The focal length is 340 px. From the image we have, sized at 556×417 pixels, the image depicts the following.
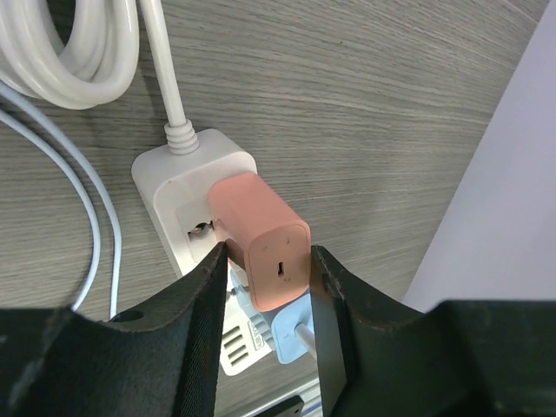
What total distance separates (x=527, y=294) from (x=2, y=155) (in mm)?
470

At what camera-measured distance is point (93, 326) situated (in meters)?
0.039

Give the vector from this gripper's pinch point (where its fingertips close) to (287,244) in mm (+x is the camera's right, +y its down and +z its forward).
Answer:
(7, -5, -21)

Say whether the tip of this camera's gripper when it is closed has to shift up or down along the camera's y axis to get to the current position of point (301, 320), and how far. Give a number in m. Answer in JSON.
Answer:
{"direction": "down", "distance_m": 0.033}

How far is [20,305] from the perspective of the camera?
0.512 ft

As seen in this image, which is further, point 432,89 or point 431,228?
point 431,228

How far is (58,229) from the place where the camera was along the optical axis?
0.150 meters

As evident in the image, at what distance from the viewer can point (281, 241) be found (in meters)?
0.126

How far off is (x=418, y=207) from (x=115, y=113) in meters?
0.284

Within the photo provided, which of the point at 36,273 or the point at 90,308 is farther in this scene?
the point at 90,308

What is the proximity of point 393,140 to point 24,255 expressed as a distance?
23.9 cm

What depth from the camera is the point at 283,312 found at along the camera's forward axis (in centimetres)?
14.9

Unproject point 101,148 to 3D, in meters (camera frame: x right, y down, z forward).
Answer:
(-0.076, -0.027, 0.144)

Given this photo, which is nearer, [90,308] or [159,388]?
[159,388]

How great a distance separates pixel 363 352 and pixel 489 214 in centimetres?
40.6

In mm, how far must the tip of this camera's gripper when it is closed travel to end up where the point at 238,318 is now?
72

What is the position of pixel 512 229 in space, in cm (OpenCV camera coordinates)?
(26.2, 2.2, 37.8)

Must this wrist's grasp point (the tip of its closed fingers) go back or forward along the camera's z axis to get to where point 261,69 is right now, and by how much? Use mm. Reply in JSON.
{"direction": "forward", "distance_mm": 19}

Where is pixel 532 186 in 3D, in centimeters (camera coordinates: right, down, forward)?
(27.1, -2.6, 35.9)

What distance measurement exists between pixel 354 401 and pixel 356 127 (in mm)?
186

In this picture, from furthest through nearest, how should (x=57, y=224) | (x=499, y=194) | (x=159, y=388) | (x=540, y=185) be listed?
(x=499, y=194), (x=540, y=185), (x=57, y=224), (x=159, y=388)

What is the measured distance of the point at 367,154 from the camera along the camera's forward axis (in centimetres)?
25.0

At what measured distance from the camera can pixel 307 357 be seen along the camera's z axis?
35.3 centimetres

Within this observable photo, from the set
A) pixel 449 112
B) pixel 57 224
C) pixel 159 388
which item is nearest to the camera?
pixel 159 388

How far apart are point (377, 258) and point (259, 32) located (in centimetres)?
24.4

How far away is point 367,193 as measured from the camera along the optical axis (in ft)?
0.895

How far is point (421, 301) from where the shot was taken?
487mm
